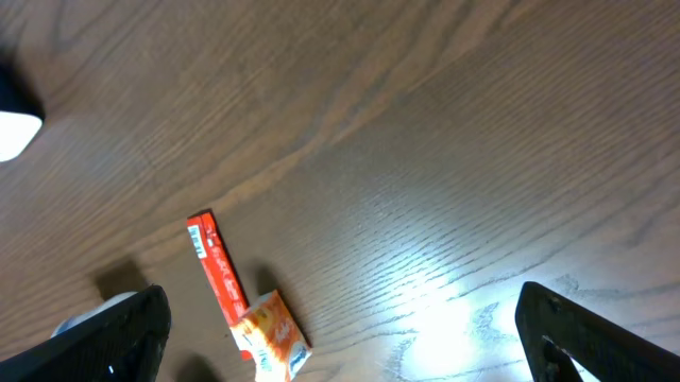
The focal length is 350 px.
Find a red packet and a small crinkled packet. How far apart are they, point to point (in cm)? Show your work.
Red packet: pixel (210, 249), depth ≈ 33.7 cm
Small crinkled packet: pixel (268, 334), depth ≈ 29.6 cm
Gap in the image plane ≈ 9.2 cm
Depth gap = 33.7 - 29.6 = 4.1 cm
Distance = √(gap in the image plane² + depth gap²) = √(9.2² + 4.1²) = 10.1 cm
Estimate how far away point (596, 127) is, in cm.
23.2
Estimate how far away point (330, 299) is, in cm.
32.2
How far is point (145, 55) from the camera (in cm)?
32.1
